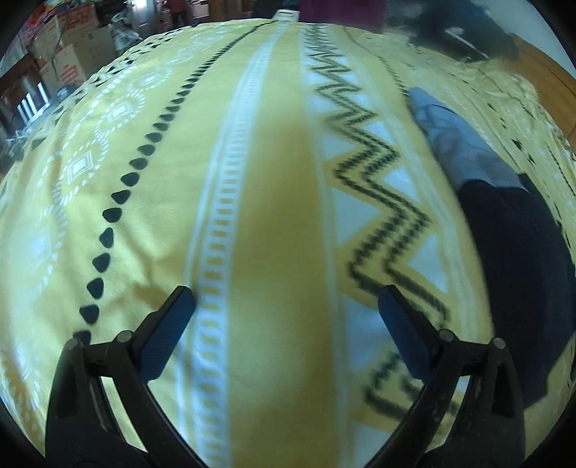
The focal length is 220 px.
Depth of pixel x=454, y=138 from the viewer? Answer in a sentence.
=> The camera sees pixel x=454, y=138 at a depth of 7.6 inches.
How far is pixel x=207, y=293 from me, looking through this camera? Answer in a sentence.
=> The z-distance from the camera to pixel x=207, y=293 is 4.4 inches.
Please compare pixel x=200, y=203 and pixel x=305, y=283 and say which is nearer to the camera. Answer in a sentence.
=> For pixel x=200, y=203 versus pixel x=305, y=283, closer to the camera is pixel x=305, y=283.
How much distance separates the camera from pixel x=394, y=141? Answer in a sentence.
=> The camera sees pixel x=394, y=141 at a depth of 7.5 inches.
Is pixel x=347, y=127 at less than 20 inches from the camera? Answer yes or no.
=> yes
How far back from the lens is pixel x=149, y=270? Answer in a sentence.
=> The depth at pixel x=149, y=270 is 4.5 inches.
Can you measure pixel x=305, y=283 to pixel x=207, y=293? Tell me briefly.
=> Straight-line distance, pixel x=305, y=283 to pixel x=207, y=293: 2.1 inches.
